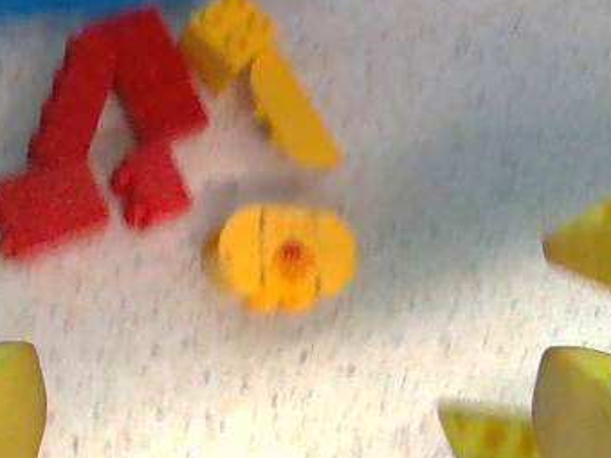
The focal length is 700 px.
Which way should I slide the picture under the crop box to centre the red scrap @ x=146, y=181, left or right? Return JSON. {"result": "right"}
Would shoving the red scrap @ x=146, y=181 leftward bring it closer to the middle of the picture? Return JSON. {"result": "no"}
